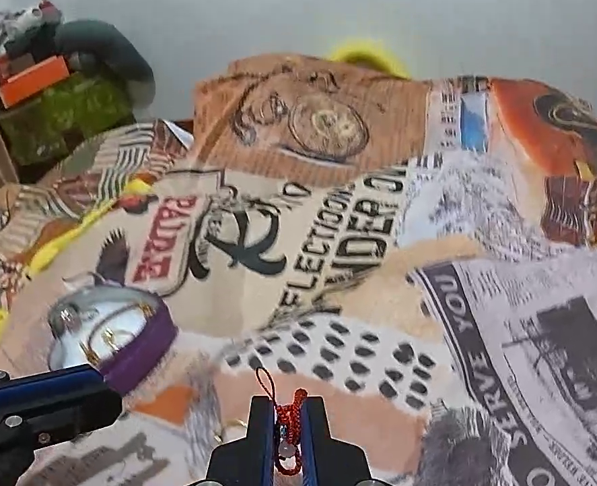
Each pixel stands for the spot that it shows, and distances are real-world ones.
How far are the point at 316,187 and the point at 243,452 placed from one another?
511 millimetres

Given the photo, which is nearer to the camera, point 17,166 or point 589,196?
point 589,196

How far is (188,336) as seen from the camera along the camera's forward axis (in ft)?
1.012

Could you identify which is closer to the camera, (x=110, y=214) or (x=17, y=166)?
(x=110, y=214)

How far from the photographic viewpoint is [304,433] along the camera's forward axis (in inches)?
3.91

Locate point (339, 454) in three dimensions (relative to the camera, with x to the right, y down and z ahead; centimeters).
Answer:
(1.0, 4.9, 8.7)

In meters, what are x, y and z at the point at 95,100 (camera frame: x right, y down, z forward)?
(-0.835, -0.631, 1.543)

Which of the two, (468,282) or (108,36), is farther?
(108,36)

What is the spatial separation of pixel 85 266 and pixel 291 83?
46.7 centimetres

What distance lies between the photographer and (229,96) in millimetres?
659

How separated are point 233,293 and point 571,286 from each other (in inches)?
10.87

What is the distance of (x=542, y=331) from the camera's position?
0.814 feet

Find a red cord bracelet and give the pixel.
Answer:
(293,406)

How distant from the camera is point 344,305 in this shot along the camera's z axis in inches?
10.13

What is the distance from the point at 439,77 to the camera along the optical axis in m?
1.335

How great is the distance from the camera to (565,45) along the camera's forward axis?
107.5cm

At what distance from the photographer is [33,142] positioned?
147.7 cm

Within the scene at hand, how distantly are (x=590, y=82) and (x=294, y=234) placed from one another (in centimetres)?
138.9
